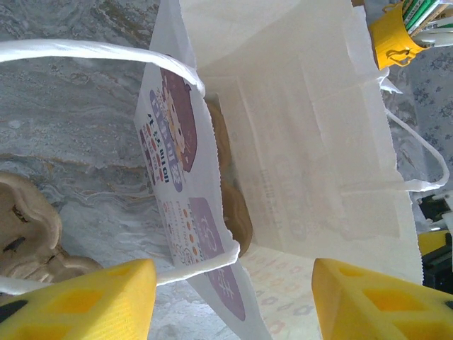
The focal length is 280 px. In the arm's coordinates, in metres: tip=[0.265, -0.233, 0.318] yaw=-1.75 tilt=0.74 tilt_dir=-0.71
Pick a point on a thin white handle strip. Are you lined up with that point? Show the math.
Thin white handle strip: at (180, 274)
Going straight down, the gripper lands at: (138, 234)
Error right in the picture ≈ -0.006 m (measured parallel to the ground, though from here the point appears right of the landing spot)
Error up in the picture ≈ -0.008 m
Picture right, in the arm's axes = (cos(yaw), sin(yaw)) = (cos(-1.75), sin(-1.75)) = (-0.178, -0.984)
Picture up, in the arm's axes = (-sin(yaw), cos(yaw)) = (0.984, -0.178)
Move = error right × picture right + error up × picture up = -0.006 × (-0.178, -0.984) + (-0.008) × (0.984, -0.178) = (-0.007, 0.007) m
New position = tip + move = (0.265, -0.233) + (-0.007, 0.007) = (0.258, -0.226) m
Length of the move = √((-0.007)² + 0.007²) = 0.010 m
Lined up (within 0.02 m)? 0.010 < 0.02, so yes
